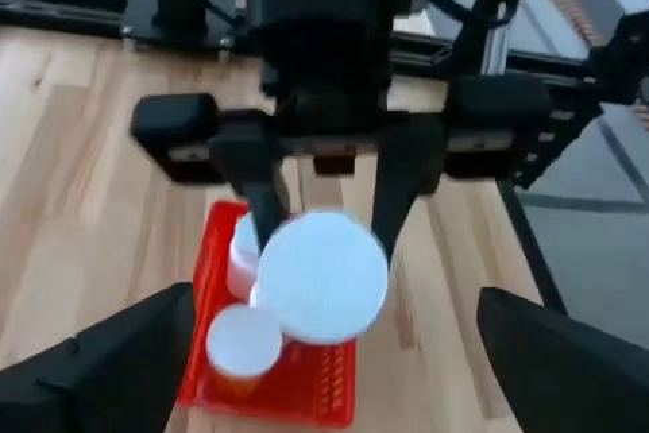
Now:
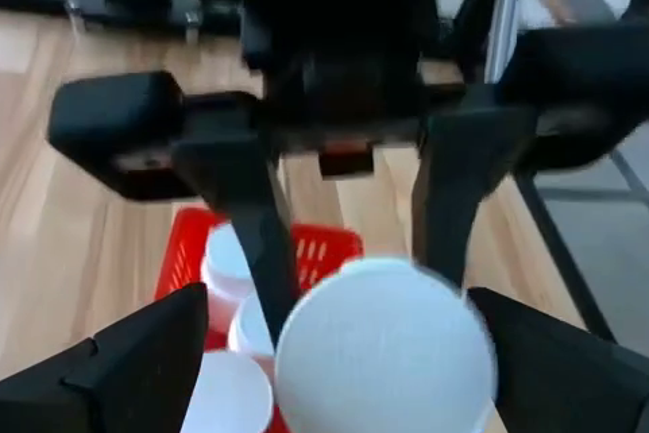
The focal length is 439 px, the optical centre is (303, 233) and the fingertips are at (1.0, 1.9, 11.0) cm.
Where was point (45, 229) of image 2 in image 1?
[106, 214]
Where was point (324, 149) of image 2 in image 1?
[315, 153]
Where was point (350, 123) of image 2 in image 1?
[330, 135]
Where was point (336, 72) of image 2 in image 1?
[319, 100]
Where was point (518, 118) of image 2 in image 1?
[439, 137]
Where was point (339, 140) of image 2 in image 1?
[324, 148]
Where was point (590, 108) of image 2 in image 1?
[507, 132]
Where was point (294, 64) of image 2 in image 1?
[293, 92]
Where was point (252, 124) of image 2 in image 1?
[263, 132]
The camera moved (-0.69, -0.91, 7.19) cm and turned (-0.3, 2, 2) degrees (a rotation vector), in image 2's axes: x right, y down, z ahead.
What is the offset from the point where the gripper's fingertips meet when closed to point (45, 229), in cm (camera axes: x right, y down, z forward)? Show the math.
In image 1: (106, 214)
Lens distortion: small
Without the rotation = (106, 214) rotated by (0.3, -2, -2) degrees = (87, 219)
Shift in x = 87 - 45 = 42 px
Pixels from centre = 87 - 303 = -216 px
Depth = (focal length * move right - pixels from centre * move ahead) / shift = (439 * (-0.69) - (-216) * 7.19) / 42 = (-302.91 - (-1553.04)) / 42 = 1250.13 / 42 = 29.8 cm
Right of the camera ≈ -17.7 cm
Down from the camera ≈ -0.2 cm
From the fingertips = (right, down, depth) - fingertips = (-17.7, -0.2, 29.8) - (1.0, 1.9, 11.0) = (-18.7, -2.1, 18.8) cm
Between the fingers? no
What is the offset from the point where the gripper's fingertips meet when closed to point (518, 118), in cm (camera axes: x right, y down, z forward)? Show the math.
In image 1: (439, 137)
Lens distortion: small
Without the rotation = (439, 137) rotated by (0.3, -2, -2) degrees = (419, 131)
Shift in x = 419 - 518 = -99 px
Pixels from centre = 419 - 303 = 116 px
Depth = (focal length * move right - pixels from centre * move ahead) / shift = (439 * (-0.69) - 116 * 7.19) / (-99) = (-302.91 - 834.04) / (-99) = -1136.95 / (-99) = 11.5 cm
Right of the camera = (x - centre x) * depth / focal length = (518 - 303) * 11.5 / 439 = 5.6 cm
Down from the camera = (y - centre y) * depth / focal length = (118 - 233) * 11.5 / 439 = -3.0 cm
From the fingertips = (right, down, depth) - fingertips = (5.6, -3.0, 11.5) - (1.0, 1.9, 11.0) = (4.6, -4.9, 0.5) cm
Between the fingers? no
